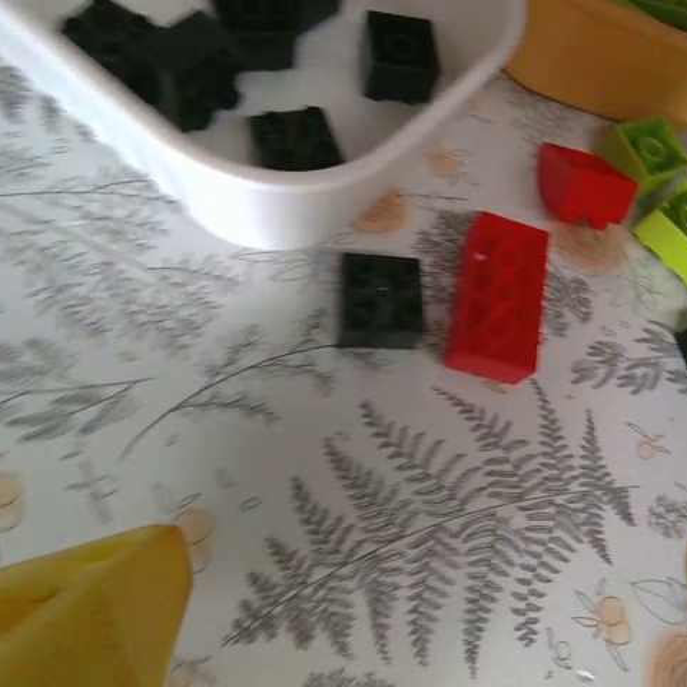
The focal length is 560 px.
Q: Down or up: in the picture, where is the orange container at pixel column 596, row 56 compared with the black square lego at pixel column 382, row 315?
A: up
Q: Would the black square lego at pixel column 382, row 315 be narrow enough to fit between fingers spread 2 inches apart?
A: Yes
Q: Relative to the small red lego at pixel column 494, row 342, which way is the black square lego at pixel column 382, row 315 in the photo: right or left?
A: left
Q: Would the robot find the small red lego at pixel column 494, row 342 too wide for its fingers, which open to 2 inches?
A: No
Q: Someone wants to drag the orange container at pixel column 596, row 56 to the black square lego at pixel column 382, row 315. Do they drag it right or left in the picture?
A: left
